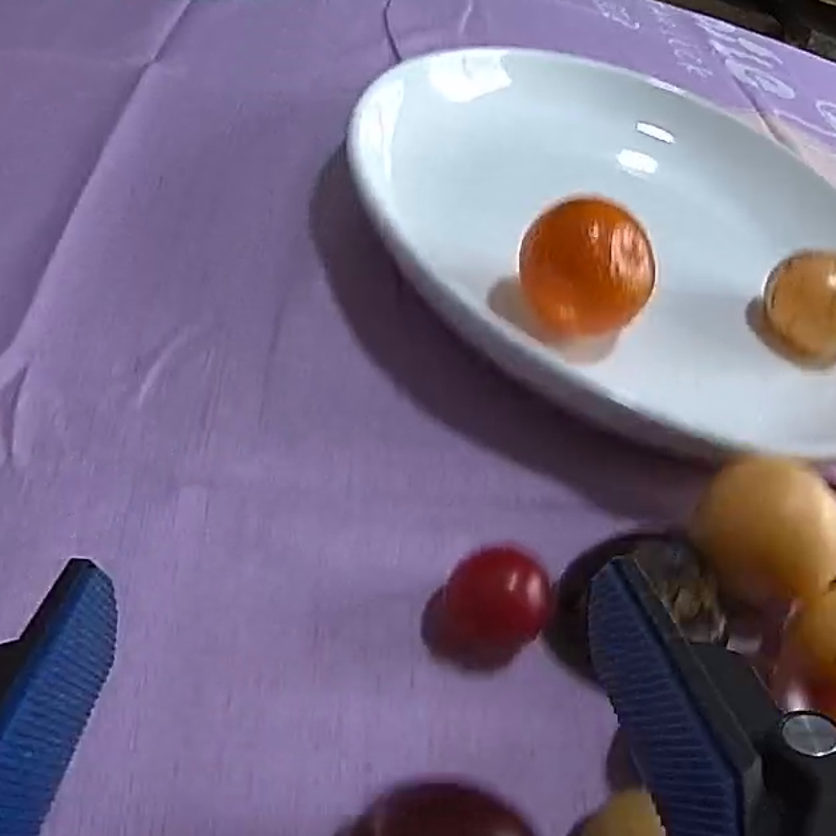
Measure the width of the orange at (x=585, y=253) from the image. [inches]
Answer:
Around 1.7in across.
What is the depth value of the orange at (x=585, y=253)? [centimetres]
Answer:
Roughly 24.7cm from the viewpoint.
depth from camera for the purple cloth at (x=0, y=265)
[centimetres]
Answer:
Somewhere near 26.3cm.
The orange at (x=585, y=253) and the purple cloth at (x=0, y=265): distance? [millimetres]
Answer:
I get 194mm.
